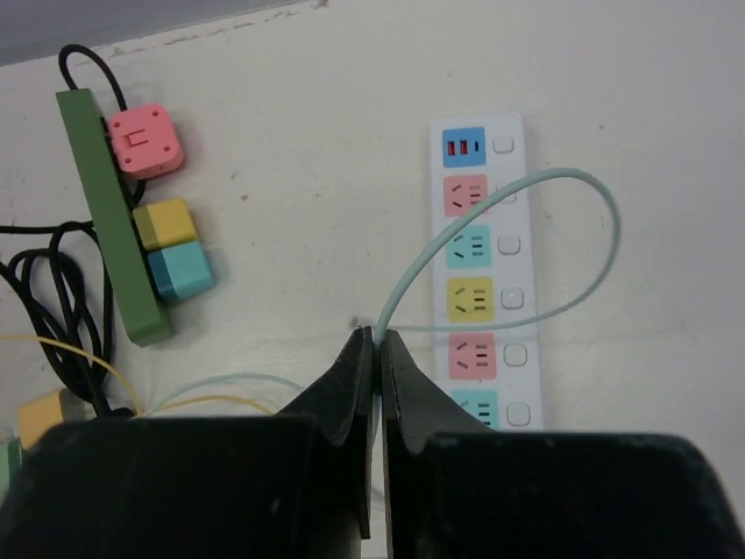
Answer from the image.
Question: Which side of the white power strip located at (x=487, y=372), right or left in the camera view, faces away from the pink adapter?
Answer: Right

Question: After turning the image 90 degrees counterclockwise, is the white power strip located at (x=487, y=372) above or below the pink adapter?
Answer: Above

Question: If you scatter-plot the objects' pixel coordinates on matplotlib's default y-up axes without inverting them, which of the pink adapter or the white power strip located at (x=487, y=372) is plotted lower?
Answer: The pink adapter

